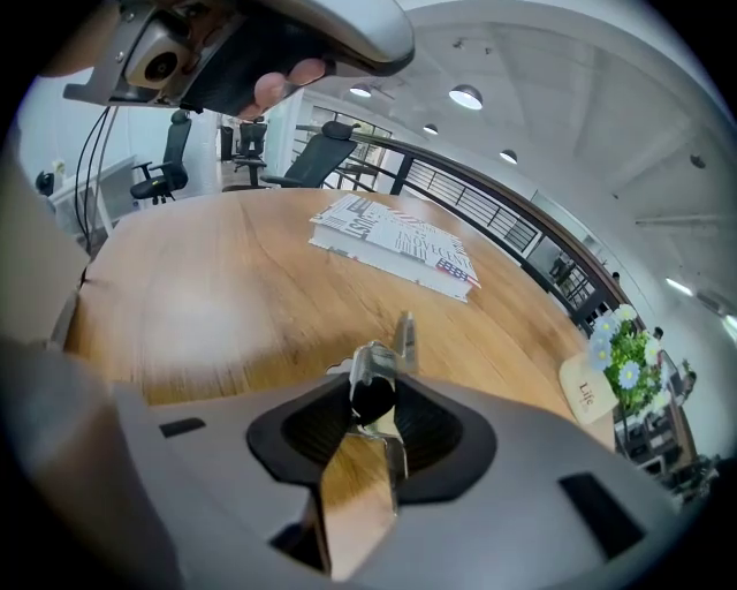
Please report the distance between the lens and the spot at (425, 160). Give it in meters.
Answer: 0.851 meters
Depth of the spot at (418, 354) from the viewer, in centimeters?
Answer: 16.1 centimeters
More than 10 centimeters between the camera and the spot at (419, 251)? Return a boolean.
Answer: true
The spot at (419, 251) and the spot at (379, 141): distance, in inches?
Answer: 50.0 inches
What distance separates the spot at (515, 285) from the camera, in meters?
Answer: 0.379 meters
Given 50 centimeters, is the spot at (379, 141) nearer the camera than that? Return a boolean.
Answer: false
